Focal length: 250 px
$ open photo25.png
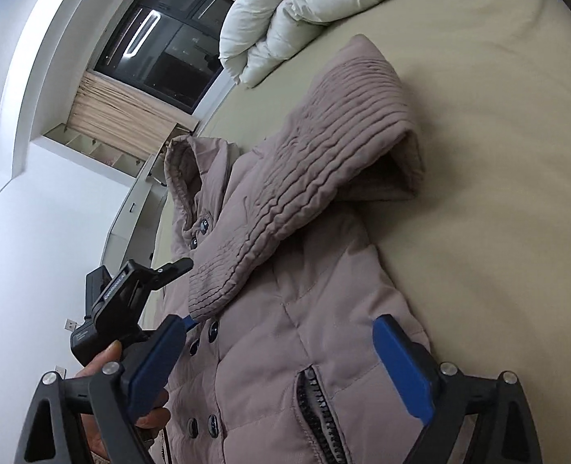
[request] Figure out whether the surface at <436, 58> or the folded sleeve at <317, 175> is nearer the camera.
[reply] The folded sleeve at <317, 175>, by the look of it.
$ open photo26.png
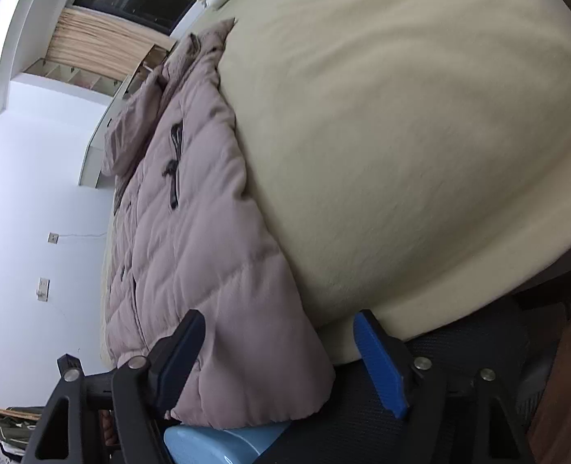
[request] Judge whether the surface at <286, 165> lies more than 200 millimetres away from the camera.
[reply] No
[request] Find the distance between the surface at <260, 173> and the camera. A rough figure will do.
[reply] Approximately 150 millimetres.
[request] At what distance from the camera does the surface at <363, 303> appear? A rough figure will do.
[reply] I'd say 111 millimetres.
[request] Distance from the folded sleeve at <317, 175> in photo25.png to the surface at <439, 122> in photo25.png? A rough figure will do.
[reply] Approximately 107 millimetres.
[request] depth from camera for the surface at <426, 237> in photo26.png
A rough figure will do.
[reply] 89 millimetres or so.
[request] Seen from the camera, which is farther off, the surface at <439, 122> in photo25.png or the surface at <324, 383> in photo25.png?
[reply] The more distant is the surface at <439, 122> in photo25.png.
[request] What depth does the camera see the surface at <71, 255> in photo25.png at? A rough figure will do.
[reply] 1517 millimetres or so.
